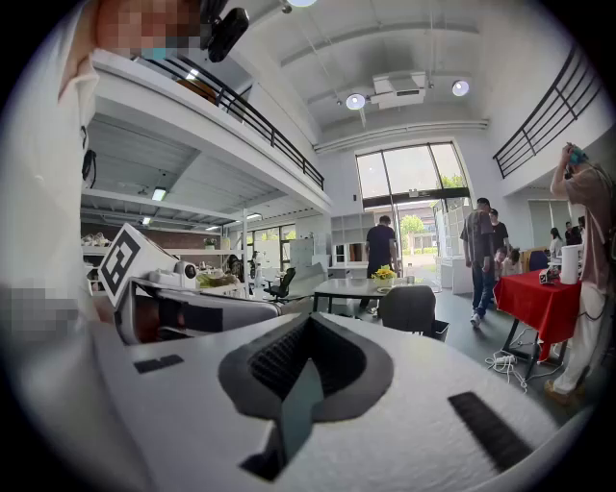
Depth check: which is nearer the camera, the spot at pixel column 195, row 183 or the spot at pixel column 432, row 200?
spot at pixel column 195, row 183
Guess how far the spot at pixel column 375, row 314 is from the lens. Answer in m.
2.19
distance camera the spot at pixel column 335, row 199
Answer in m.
4.89
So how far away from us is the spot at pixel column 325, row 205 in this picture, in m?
4.62
